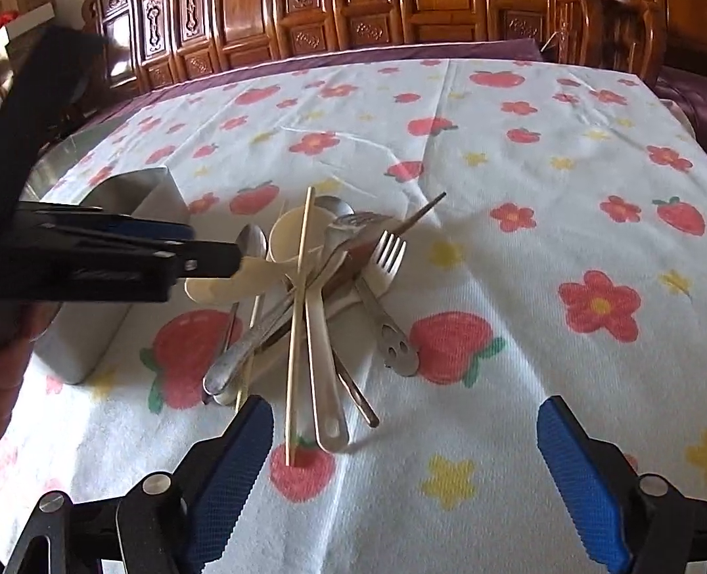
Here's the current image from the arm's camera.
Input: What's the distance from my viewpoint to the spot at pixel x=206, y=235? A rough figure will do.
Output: Roughly 34cm from the viewpoint.
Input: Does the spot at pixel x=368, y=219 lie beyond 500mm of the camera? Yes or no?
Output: No.
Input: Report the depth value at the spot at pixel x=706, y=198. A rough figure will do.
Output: Around 26cm.
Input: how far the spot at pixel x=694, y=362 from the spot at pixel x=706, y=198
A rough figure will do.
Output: About 20cm, straight-line.
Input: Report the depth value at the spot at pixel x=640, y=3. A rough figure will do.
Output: The camera is 48cm from the spot at pixel x=640, y=3.
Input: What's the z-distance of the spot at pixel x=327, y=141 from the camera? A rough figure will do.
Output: The depth is 42cm.
